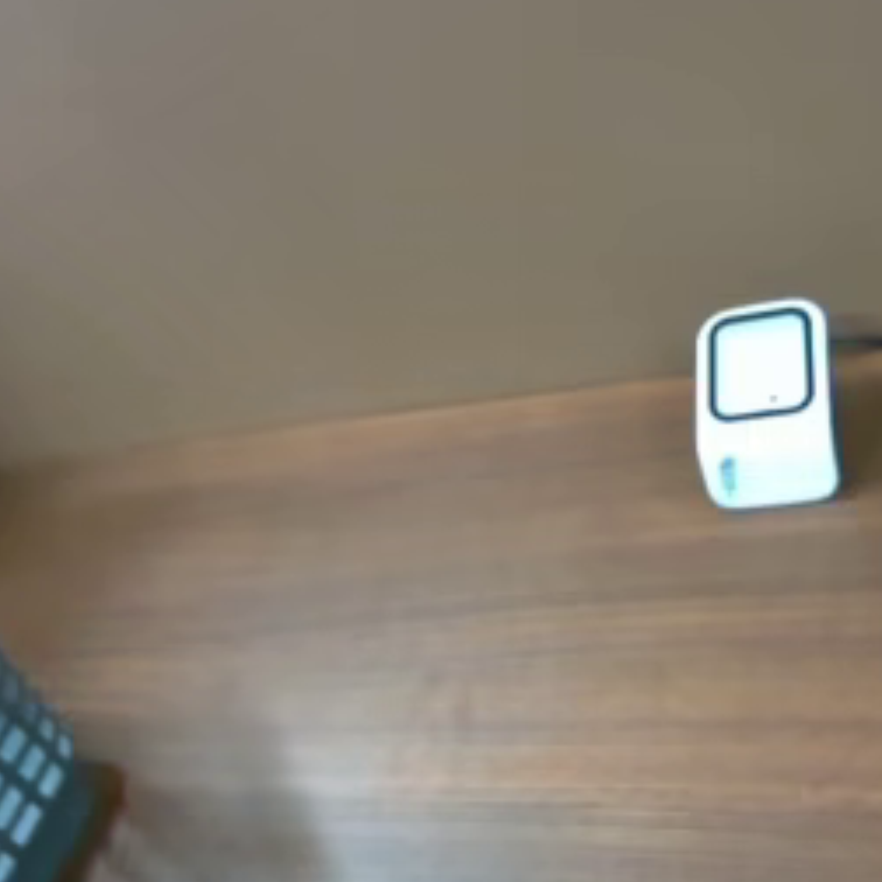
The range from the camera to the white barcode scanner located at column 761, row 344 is 78 centimeters.
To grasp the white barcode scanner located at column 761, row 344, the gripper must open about 9 centimeters.
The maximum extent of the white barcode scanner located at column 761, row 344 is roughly 14 centimeters.
